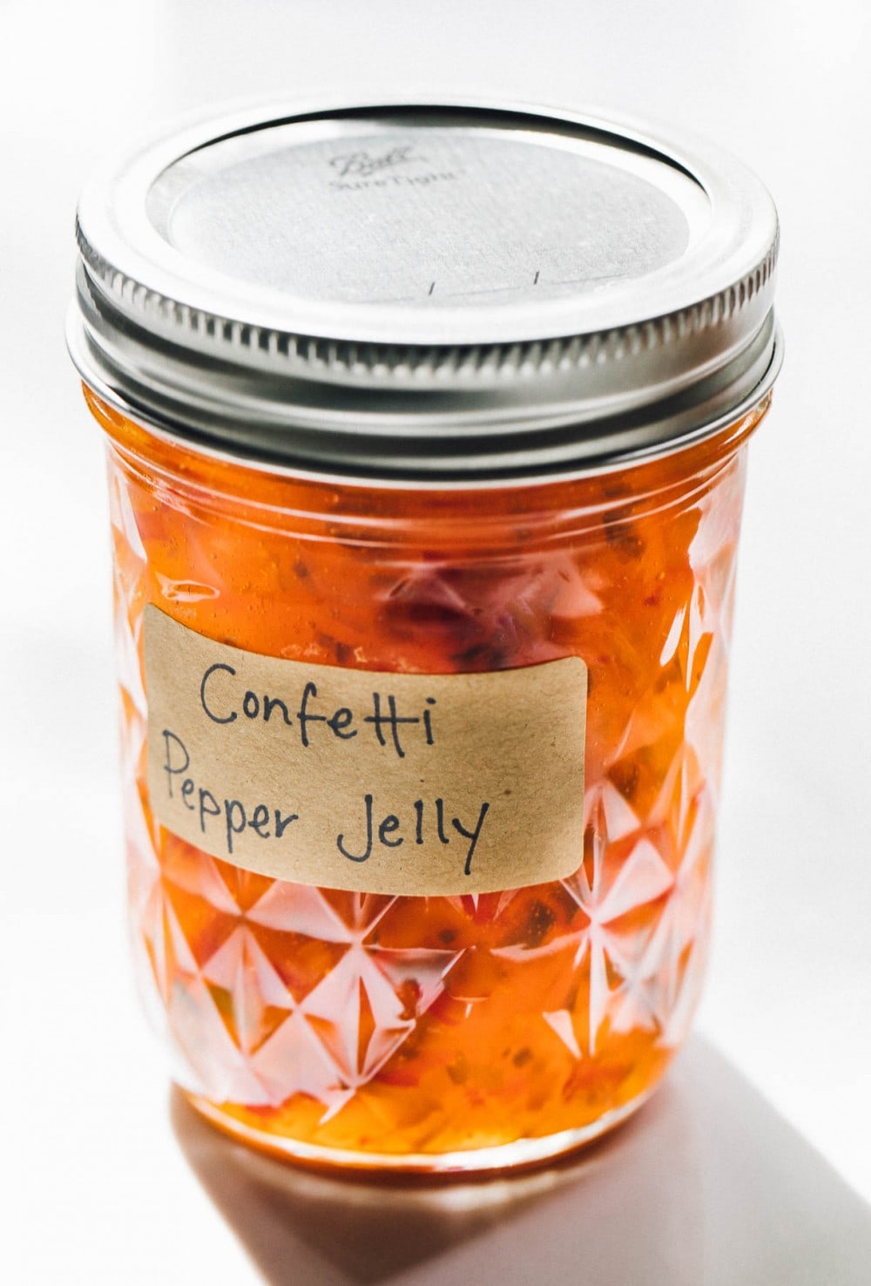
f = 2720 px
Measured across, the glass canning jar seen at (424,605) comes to 2.6 inches.
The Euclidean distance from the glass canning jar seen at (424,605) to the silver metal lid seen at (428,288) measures 1.3 inches.
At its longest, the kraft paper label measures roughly 1.8 inches.
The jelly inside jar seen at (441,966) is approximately 2.6 inches in width.
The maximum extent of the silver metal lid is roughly 2.8 inches.
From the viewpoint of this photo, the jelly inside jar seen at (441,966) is 11.8 inches away.
